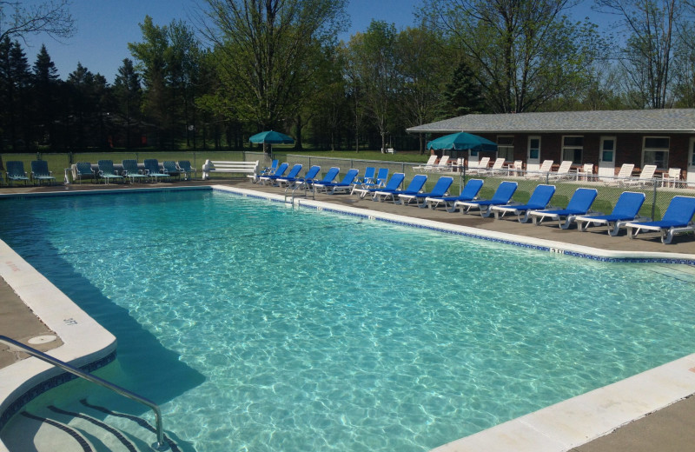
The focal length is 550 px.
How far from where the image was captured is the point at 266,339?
6.44m

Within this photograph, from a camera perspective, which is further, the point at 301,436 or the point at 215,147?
the point at 215,147

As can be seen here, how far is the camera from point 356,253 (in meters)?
10.7

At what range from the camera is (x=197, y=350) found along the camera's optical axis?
6.12 meters

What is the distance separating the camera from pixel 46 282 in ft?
24.7

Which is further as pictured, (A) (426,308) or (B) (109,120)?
(B) (109,120)

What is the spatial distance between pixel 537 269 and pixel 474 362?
4.12 metres

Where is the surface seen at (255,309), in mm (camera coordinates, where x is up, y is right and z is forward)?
(-1120, -1237, 7469)

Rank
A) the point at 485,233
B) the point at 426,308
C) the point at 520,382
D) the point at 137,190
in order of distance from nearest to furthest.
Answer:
1. the point at 520,382
2. the point at 426,308
3. the point at 485,233
4. the point at 137,190

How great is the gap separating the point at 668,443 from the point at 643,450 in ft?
0.76

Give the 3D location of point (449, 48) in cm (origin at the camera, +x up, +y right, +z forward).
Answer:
(1309, 752, 4078)

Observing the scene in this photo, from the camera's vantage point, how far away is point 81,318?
6.15 metres

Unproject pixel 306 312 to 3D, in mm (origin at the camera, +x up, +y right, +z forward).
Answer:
(-1148, -548, 7348)

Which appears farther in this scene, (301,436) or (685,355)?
(685,355)

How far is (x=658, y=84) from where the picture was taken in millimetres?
39062

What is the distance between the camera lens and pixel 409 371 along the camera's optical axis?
5633mm

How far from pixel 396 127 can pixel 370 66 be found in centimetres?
929

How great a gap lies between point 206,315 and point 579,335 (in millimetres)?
4623

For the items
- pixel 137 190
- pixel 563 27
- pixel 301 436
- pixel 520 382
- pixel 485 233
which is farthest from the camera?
pixel 563 27

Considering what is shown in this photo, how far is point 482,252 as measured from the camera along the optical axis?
10.8 m

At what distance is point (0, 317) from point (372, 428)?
436 centimetres

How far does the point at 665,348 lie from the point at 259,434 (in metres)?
4.59

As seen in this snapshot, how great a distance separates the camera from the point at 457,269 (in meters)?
9.57
